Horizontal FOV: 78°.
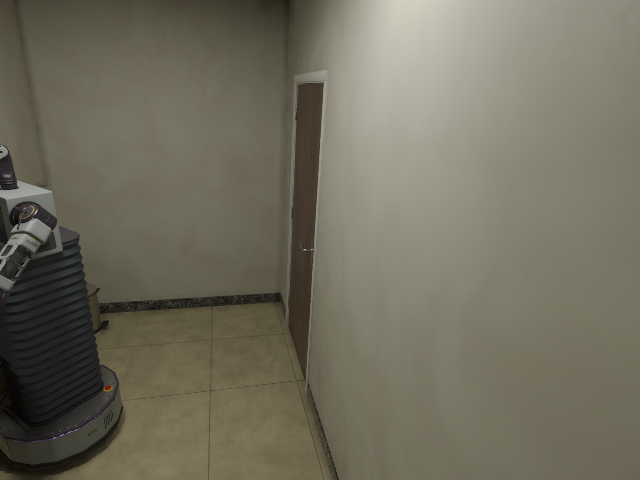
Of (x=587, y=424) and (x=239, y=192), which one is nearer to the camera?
(x=587, y=424)

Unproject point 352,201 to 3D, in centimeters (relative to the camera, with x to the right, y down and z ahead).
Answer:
(14.0, -16.5, 168.7)

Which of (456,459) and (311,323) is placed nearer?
(456,459)

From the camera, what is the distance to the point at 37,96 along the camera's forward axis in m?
2.812

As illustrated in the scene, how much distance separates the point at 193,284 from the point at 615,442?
11.197 ft

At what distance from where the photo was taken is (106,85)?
2.889m

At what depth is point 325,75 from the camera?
1.999 meters

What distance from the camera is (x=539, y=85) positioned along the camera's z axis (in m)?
0.693

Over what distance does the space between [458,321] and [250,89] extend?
107.77 inches

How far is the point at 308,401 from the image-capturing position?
8.644 feet

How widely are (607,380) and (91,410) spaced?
7.776 feet

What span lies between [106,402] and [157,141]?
75.53 inches

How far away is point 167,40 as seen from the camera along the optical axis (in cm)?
288.1

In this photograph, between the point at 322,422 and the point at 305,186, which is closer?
the point at 322,422

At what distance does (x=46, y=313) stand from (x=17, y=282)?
0.218m

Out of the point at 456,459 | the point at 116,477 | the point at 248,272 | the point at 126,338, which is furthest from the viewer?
the point at 248,272

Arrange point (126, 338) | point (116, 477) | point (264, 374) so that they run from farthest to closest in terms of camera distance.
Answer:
point (126, 338) → point (264, 374) → point (116, 477)

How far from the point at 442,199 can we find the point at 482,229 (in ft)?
0.575

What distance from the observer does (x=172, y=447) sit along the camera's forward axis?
223.5 cm

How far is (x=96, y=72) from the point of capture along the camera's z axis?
2.846 m

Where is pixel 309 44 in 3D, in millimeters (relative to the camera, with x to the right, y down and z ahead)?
(-64, -1185, 2382)

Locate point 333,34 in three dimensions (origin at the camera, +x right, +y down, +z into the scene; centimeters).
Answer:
(6.5, -99.0, 189.3)

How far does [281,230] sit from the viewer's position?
3613 millimetres
